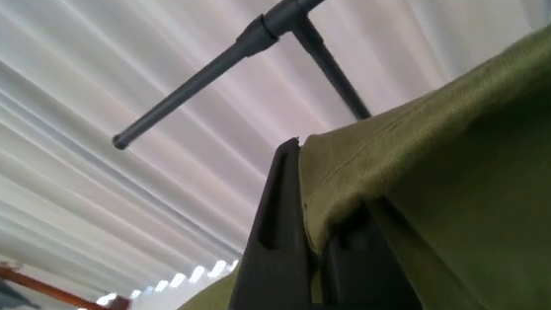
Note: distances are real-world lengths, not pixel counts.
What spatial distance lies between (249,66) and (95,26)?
44.3 cm

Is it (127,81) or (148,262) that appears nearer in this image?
(127,81)

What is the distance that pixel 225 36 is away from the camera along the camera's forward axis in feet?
2.905

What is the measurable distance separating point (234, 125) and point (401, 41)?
0.603 metres

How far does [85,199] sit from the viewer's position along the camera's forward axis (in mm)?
1467

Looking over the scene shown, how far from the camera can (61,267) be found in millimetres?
1886

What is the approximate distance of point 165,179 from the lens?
1.348m

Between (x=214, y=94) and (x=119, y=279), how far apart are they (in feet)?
4.949

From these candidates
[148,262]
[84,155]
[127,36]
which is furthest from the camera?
[148,262]

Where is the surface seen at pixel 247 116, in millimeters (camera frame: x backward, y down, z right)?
(-1130, -134, -99)

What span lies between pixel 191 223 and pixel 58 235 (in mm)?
755

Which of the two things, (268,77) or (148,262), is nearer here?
(268,77)

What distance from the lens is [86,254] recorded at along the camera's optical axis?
5.847ft

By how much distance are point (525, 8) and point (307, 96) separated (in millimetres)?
625

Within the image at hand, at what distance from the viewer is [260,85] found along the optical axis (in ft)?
3.400

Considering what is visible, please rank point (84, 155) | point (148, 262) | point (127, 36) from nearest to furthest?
point (127, 36) → point (84, 155) → point (148, 262)

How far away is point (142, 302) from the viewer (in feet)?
6.628

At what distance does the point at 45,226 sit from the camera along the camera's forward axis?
1.621 metres

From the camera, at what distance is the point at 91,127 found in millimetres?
1158

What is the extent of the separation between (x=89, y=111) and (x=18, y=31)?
11.55 inches

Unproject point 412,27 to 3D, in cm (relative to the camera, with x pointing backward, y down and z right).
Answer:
(-88.3, -35.5, 37.9)

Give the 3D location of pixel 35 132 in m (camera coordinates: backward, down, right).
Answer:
(-1.201, -0.084, -0.910)
